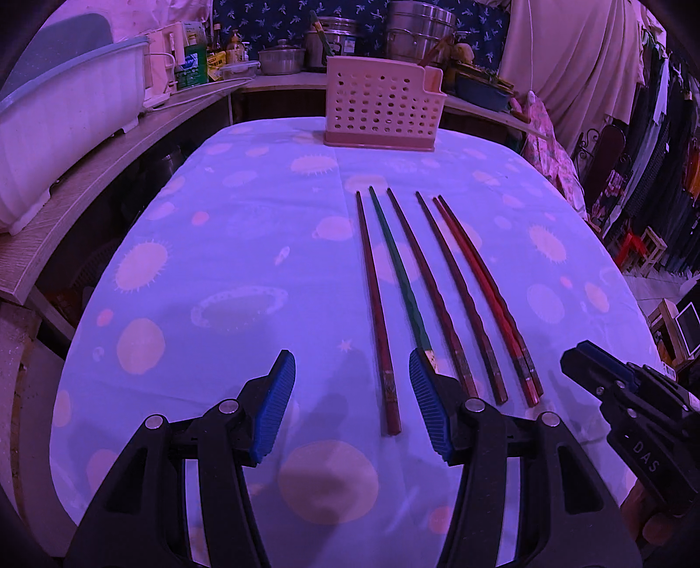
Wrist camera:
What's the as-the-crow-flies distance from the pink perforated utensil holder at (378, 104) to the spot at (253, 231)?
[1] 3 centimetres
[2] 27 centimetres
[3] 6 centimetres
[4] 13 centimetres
[2] 27 centimetres
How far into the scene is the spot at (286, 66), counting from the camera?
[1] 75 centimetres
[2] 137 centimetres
[1] 75 centimetres
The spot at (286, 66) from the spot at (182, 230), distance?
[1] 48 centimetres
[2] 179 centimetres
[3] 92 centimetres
[3] 92 centimetres
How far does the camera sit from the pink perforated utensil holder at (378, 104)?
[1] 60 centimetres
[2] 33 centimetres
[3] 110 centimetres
[2] 33 centimetres
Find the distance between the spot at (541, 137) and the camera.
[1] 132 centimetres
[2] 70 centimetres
[2] 70 centimetres
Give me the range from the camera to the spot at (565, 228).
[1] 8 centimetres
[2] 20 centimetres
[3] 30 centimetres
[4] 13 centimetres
[3] 30 centimetres
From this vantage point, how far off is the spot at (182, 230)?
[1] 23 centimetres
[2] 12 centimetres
[1] 23 centimetres
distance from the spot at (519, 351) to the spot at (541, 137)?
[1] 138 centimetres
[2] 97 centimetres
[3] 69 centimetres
[2] 97 centimetres
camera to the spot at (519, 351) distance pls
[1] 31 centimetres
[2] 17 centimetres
[2] 17 centimetres
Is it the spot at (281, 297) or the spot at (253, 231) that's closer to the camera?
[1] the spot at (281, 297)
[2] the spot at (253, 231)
[1] the spot at (281, 297)
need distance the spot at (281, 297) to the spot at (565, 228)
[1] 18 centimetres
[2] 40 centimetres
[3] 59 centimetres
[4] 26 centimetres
[2] 40 centimetres
